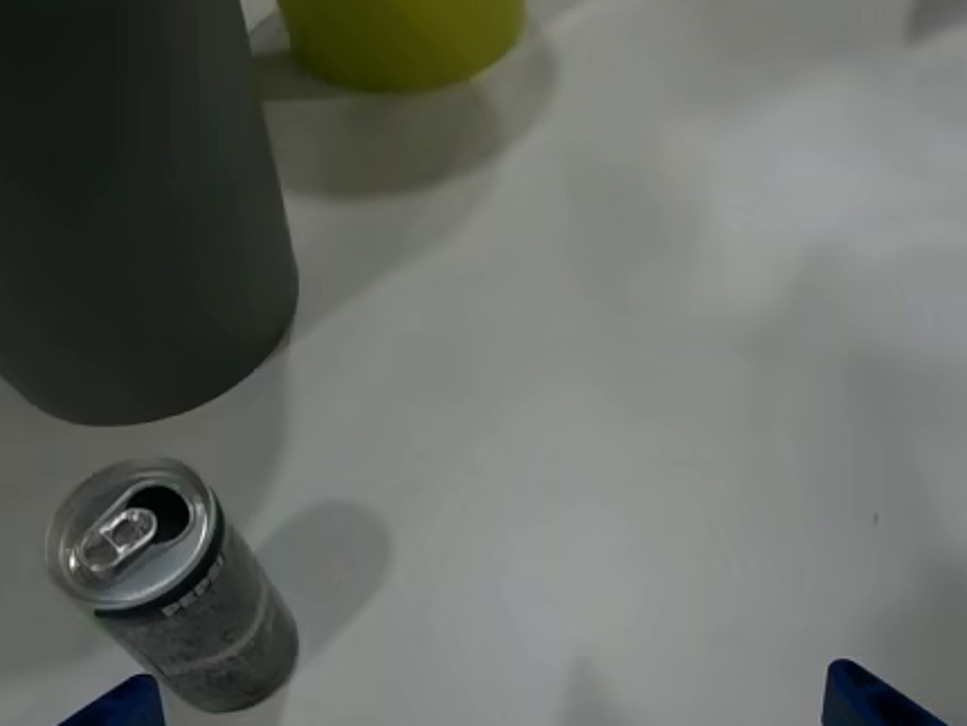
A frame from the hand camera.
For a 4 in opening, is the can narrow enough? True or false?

True

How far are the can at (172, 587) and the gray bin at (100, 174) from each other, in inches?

5.7

